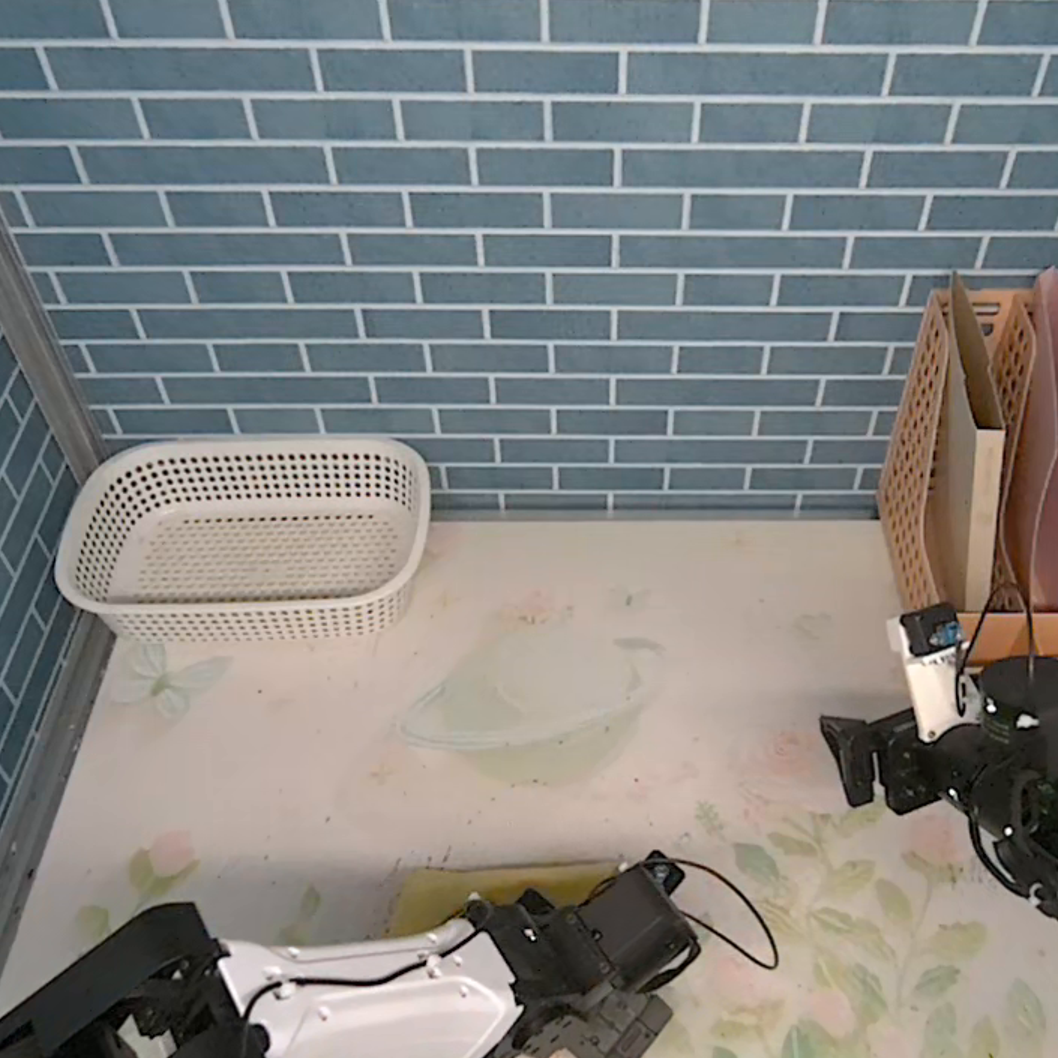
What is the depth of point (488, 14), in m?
0.86
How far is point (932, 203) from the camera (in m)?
0.98
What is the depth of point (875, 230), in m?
1.00
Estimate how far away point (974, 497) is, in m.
0.93
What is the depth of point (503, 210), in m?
0.99
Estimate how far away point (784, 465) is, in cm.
122.6
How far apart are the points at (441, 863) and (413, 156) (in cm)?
61.3
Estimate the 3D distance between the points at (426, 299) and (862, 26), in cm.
44.8
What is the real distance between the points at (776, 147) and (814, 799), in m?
0.57
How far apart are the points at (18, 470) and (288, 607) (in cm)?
29.8
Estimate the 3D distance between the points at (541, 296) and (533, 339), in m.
0.05
